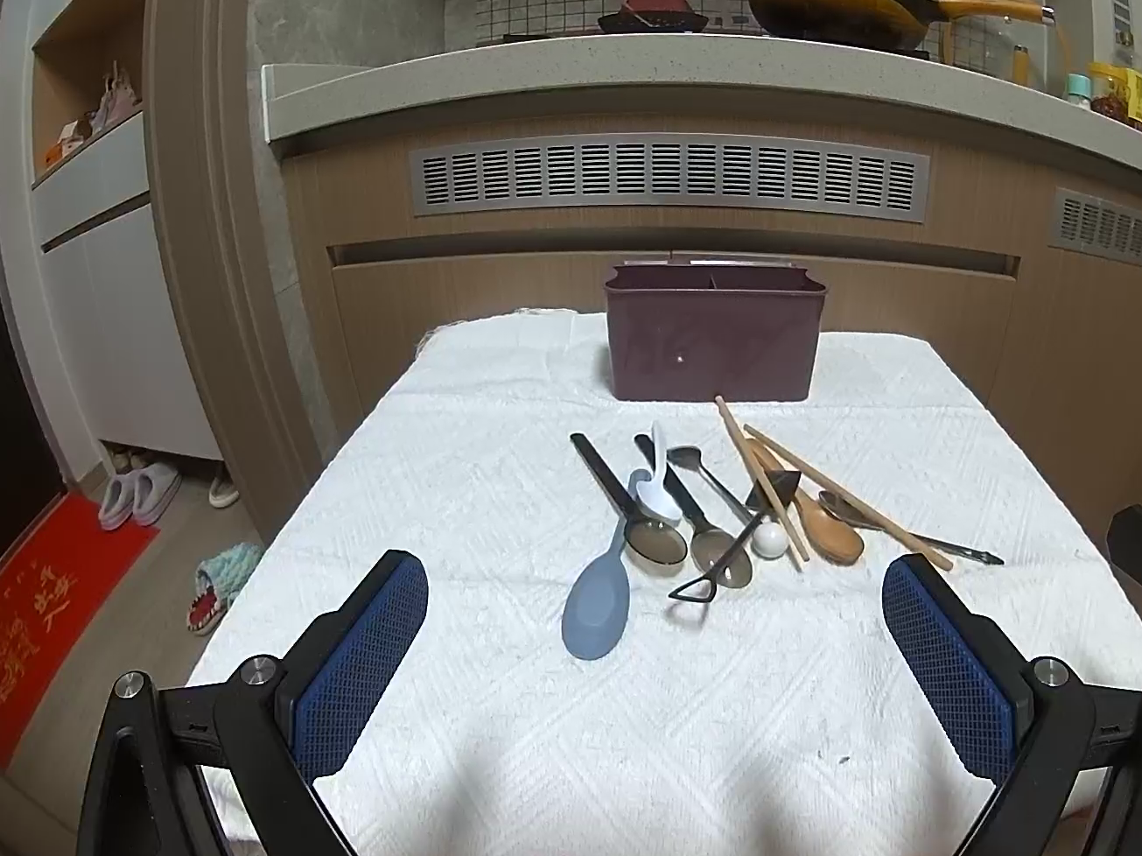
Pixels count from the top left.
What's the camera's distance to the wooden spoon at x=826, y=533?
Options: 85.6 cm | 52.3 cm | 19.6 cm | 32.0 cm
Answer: 32.0 cm
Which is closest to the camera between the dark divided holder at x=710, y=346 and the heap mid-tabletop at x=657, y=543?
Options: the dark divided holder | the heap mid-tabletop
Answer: the heap mid-tabletop
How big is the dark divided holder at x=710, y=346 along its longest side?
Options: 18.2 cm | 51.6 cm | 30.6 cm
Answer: 18.2 cm
